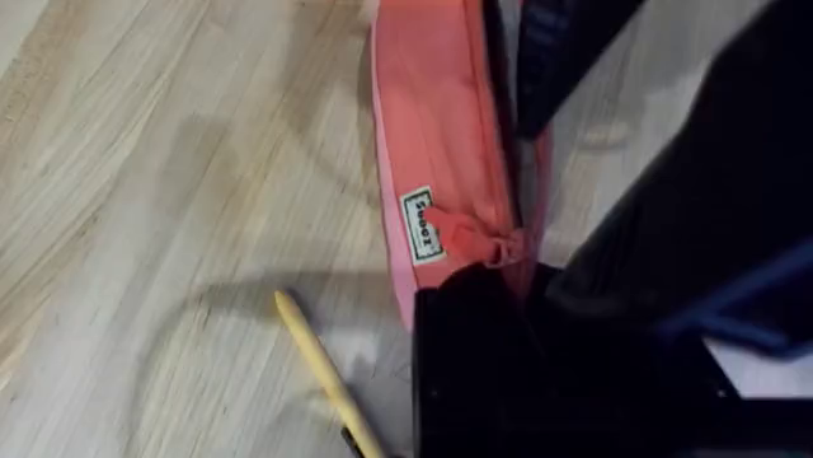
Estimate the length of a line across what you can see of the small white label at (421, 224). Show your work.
Actual span ≈ 3.3 cm
Edge pixels: (414, 191), (429, 261)
Span in the image = √((429 - 414)² + (261 - 191)²) = 72 px
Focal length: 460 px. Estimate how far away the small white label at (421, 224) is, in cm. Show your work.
Depth = focal length × actual span / span in the image = 460 × 3.3 / 72 = 21.1 cm
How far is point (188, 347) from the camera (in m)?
0.255
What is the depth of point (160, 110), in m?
0.282
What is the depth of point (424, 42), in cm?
20.7
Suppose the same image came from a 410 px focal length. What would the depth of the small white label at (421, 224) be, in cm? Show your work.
Depth = focal length × actual span / span in the image = 410 × 3.3 / 72 = 18.8 cm
